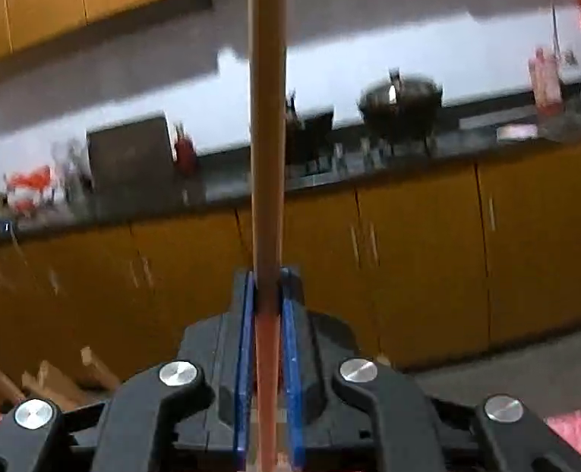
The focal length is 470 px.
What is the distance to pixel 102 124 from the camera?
2025 millimetres

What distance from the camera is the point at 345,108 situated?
1855mm

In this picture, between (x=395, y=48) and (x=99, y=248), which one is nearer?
(x=99, y=248)

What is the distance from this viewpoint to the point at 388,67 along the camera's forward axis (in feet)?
5.86

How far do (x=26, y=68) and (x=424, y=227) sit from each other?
1.95 meters

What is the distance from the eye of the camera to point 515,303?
4.691ft

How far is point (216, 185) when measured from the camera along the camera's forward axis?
5.320 ft

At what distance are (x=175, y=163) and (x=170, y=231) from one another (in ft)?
1.88

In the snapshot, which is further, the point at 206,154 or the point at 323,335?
the point at 206,154

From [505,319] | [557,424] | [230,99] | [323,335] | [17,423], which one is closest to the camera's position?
[17,423]

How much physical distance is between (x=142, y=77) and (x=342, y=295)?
1.30 m

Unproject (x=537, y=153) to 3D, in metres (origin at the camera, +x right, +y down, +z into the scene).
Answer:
(0.756, -0.225, 1.274)

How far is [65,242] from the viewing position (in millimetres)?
1575

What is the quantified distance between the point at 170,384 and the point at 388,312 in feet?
4.83

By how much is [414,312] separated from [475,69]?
1021 mm

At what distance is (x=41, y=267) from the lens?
5.333 feet

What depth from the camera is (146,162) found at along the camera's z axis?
197.9cm

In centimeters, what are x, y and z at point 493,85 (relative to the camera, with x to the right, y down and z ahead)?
(85.1, -59.6, 174.4)

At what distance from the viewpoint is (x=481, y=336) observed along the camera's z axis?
148.3cm

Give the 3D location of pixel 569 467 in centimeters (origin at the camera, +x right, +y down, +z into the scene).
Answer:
(4.2, 3.7, 5.6)

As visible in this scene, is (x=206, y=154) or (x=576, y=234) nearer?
(x=576, y=234)

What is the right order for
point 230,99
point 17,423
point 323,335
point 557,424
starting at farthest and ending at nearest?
point 230,99
point 557,424
point 323,335
point 17,423

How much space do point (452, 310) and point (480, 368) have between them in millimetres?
254
